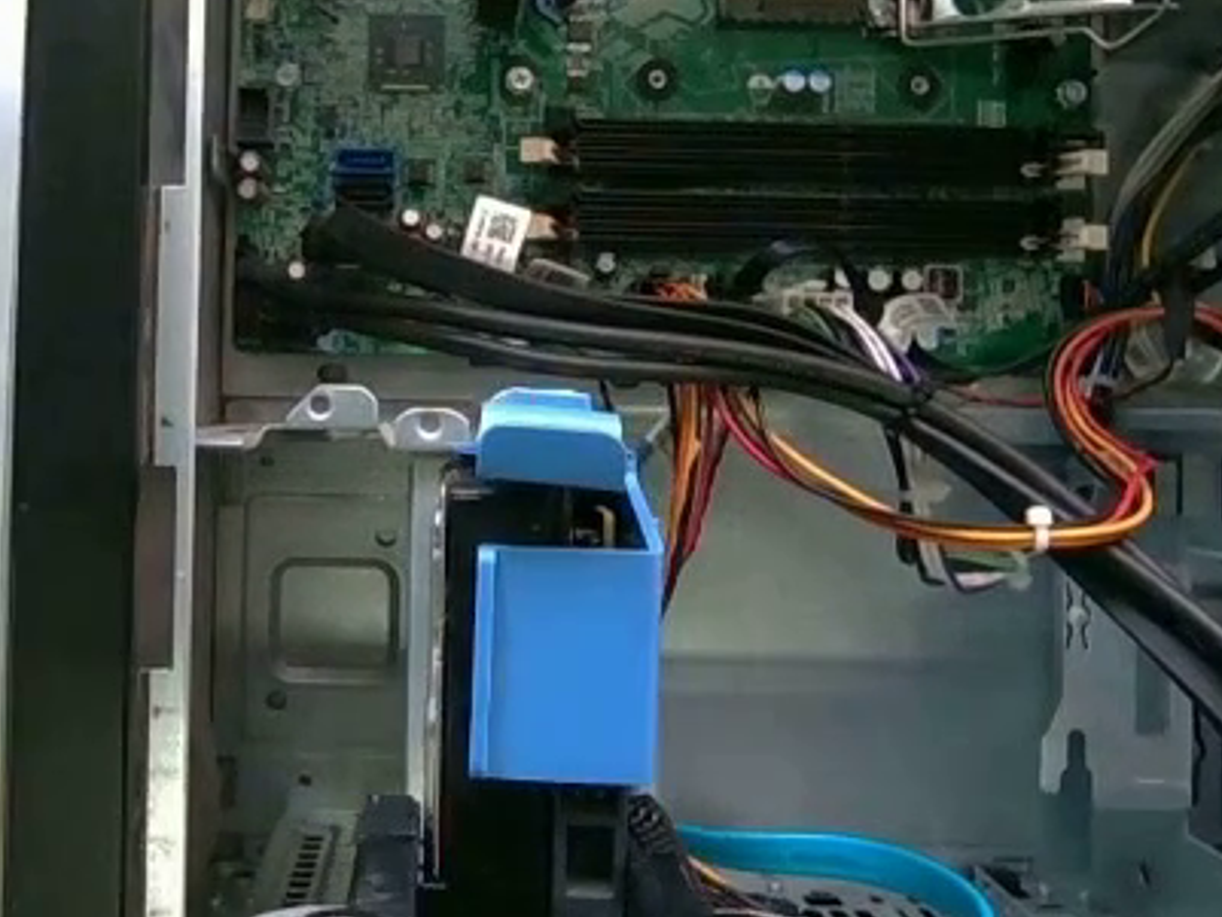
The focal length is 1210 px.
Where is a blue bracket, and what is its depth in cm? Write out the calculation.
Pixel: (565, 616)
Edges: (476, 586), (659, 590)
Apparent size = √((659 − 476)² + (590 − 586)²) = 183 px
True size ≈ 2.0 cm
Distance = focal length × true size / apparent size = 1210 × 2.0 / 183 = 13.2 cm
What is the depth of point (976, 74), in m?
0.342
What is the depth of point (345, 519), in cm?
35.3
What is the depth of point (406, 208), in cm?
33.8
